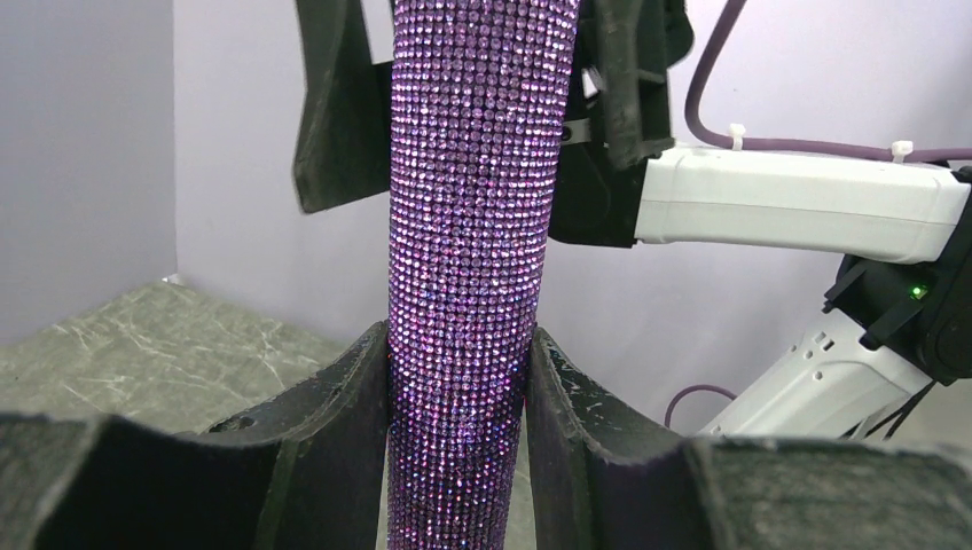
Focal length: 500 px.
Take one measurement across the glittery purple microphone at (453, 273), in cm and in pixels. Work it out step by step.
True size ~ 3.6 cm
Endpoints: (390, 271), (540, 276)
Apparent size = sqrt((540 - 390)**2 + (276 - 271)**2) = 150 px
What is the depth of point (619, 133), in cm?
11.4
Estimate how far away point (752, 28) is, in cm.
53.8
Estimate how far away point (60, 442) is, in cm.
3.3
